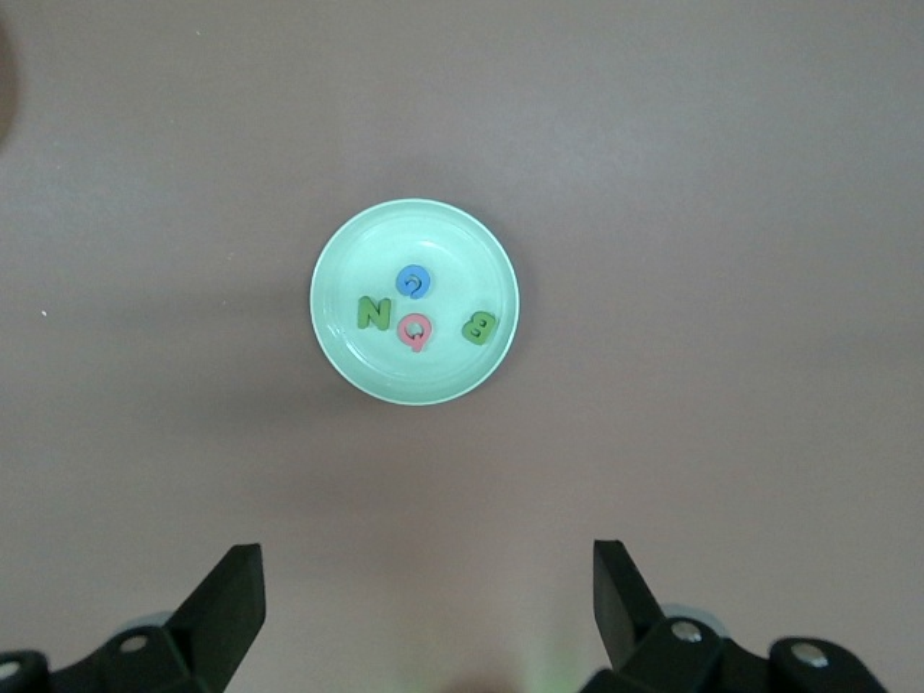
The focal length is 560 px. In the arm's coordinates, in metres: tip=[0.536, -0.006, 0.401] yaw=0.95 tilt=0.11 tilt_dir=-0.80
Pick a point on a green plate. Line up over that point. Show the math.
Green plate: pixel (415, 295)
Spot straight below the gripper: (458, 316)
Error right in the image ≈ -0.042 m
Error up in the image ≈ 0.023 m
Image right, in the arm's axes = (cos(yaw), sin(yaw)) = (cos(0.95), sin(0.95)) = (0.582, 0.813)
Image up, in the arm's axes = (-sin(yaw), cos(yaw)) = (-0.813, 0.582)
Move = error right · image right + error up · image up = -0.042 · (0.582, 0.813) + 0.023 · (-0.813, 0.582) = (-0.043, -0.021) m
New position = tip + move = (0.536, -0.006) + (-0.043, -0.021) = (0.493, -0.027) m
Distance to move = √((-0.043)² + (-0.021)²) = 0.048 m
Already lined up (within 0.02 m)? 0.048 ≥ 0.02, so no
